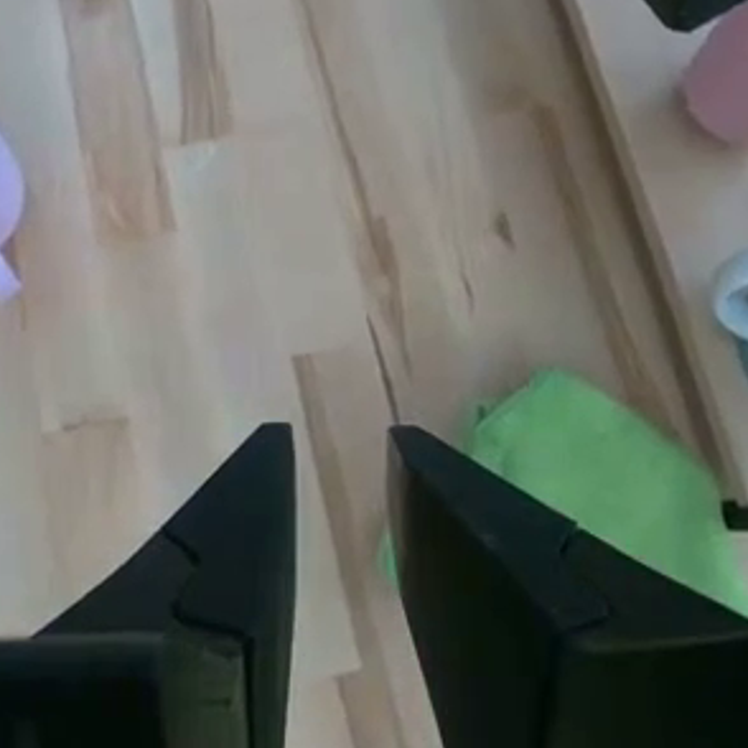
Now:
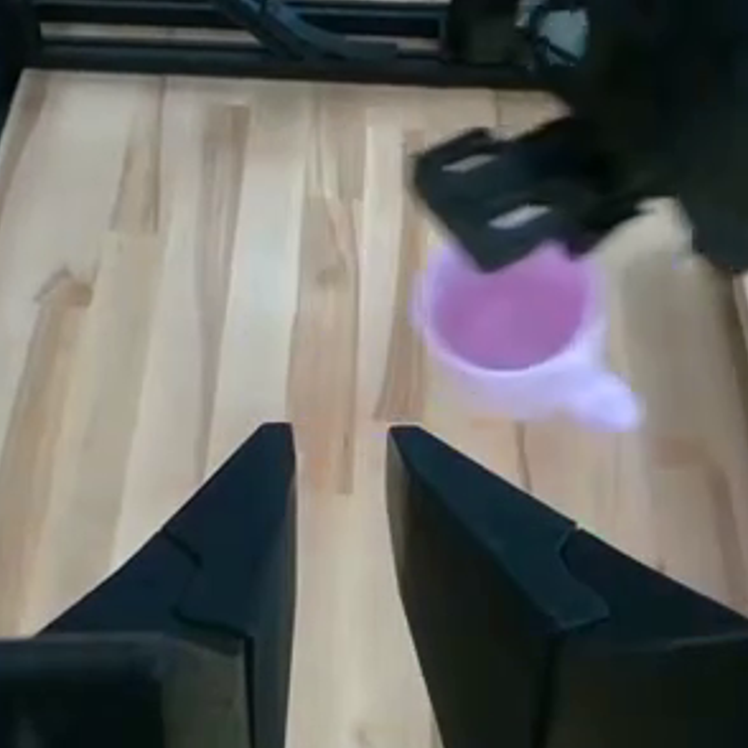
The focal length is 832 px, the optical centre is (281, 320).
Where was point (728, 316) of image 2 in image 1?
out of view
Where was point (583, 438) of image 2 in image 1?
[404, 109]
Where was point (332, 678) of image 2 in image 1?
[199, 415]
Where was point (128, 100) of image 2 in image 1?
out of view
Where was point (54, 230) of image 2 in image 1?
out of view
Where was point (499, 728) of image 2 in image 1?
on the gripper
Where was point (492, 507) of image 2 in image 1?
on the gripper
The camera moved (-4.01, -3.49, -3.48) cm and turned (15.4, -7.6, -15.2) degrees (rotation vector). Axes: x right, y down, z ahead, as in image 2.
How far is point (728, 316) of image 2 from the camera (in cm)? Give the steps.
Match in image 1: out of view, so can't triangulate
Depth by eye ≈ 53.9 cm
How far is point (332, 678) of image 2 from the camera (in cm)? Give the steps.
Match in image 1: (199, 415)
Lens distortion: small
Without the rotation = (199, 415) rotated by (-15.4, 7.6, 15.2) degrees = (253, 639)
Shift in x = 253 − 332 = -79 px
Pixels from centre = 253 − 281 = -28 px
Depth = (focal length × move right − pixels from centre × move ahead) / shift = (832 × (-4.01) − (-28) × (-3.48)) / (-79) = (-3336.32 − 97.44) / (-79) = -3433.76 / (-79) = 43.5 cm
